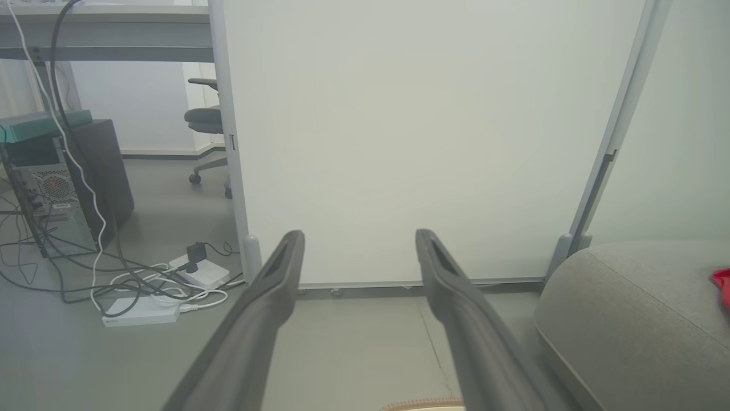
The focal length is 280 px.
Between the point at (525, 224) and the office chair at pixel (208, 120), what's closest to the camera?
(a) the point at (525, 224)
(b) the office chair at pixel (208, 120)
(a)
Between the point at (98, 93) and the point at (662, 111), what's closest to the camera?
(a) the point at (98, 93)
(b) the point at (662, 111)
(b)
Between the point at (551, 252) and the point at (162, 228), what's closest to the camera?
(a) the point at (551, 252)
(b) the point at (162, 228)
(a)
